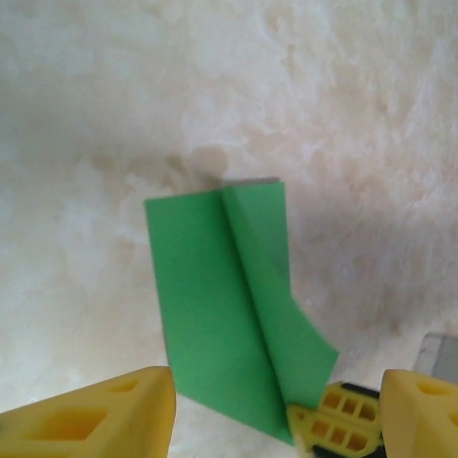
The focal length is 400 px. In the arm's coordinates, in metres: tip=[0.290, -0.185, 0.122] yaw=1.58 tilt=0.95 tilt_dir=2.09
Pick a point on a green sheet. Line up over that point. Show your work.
Green sheet: pixel (248, 356)
Going straight down, the gripper lands at: (72, 317)
Offset right in the picture ≈ 0.104 m
Offset up in the picture ≈ -0.041 m
Picture right, in the arm's axes = (cos(yaw), sin(yaw)) = (cos(1.58), sin(1.58)) = (-0.009, 1.000)
Picture up, in the arm's axes = (-sin(yaw), cos(yaw)) = (-1.000, -0.009)
Move = offset right × picture right + offset up × picture up = 0.104 × (-0.009, 1.000) + (-0.041) × (-1.000, -0.009) = (0.040, 0.104) m
Target = tip + move = (0.290, -0.185) + (0.040, 0.104) = (0.330, -0.081) m
Length of the move = √(0.040² + 0.104²) = 0.111 m
Already lined up (within 0.02 m)? 0.111 ≥ 0.02, so no
